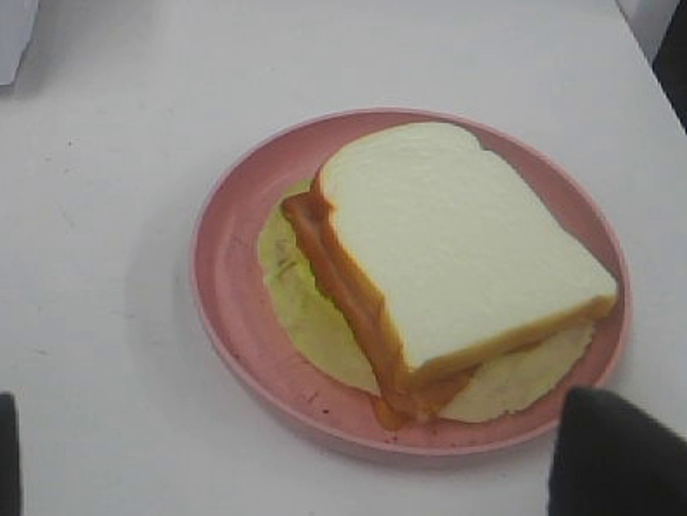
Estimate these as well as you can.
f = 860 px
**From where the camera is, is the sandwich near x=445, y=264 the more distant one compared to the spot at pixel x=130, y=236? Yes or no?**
no

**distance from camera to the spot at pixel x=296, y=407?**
391 mm

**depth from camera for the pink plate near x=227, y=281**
424 mm

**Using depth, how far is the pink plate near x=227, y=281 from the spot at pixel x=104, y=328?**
64 mm

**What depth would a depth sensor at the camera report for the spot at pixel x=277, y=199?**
456 mm

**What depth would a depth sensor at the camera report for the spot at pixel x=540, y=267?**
393 mm

